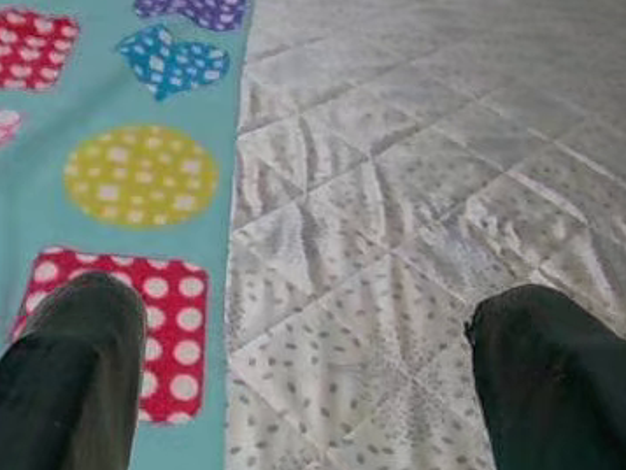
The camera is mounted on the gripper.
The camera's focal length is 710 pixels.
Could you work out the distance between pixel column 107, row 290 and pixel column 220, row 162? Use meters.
about 0.596 m
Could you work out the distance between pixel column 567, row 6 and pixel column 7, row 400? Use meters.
about 1.205 m
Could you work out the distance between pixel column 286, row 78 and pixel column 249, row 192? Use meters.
about 0.208 m
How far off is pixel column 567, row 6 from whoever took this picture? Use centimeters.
about 113.8 cm
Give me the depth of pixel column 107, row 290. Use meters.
about 0.091 m
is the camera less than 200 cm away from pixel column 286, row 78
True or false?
true
